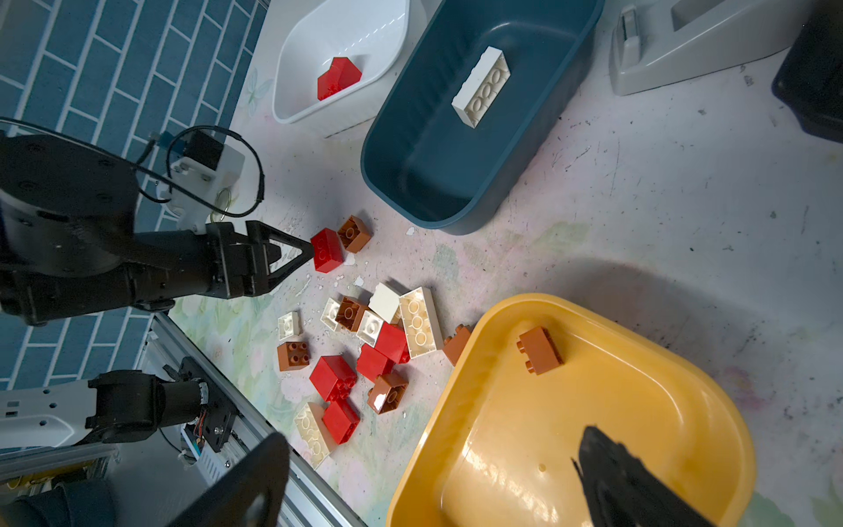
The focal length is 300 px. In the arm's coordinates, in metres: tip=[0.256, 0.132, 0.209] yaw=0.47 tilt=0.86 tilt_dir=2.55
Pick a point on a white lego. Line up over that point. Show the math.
White lego: pixel (484, 83)
Where the gripper would land: (535, 388)
Gap right in the picture ≈ -0.019 m
Gap up in the picture ≈ 0.285 m
Picture right, in the arm's axes = (cos(yaw), sin(yaw)) = (cos(0.47), sin(0.47)) = (0.892, 0.453)
Picture up, in the arm's axes = (-sin(yaw), cos(yaw)) = (-0.453, 0.892)
Move = gap right * picture right + gap up * picture up = -0.019 * (0.892, 0.453) + 0.285 * (-0.453, 0.892) = (-0.146, 0.246) m
New position = tip + move = (0.256, 0.132) + (-0.146, 0.246) = (0.110, 0.378) m
Length of the move = sqrt((-0.146)^2 + 0.246^2) = 0.286 m
Lined up to begin with (within 0.02 m)? 0.286 >= 0.02, so no
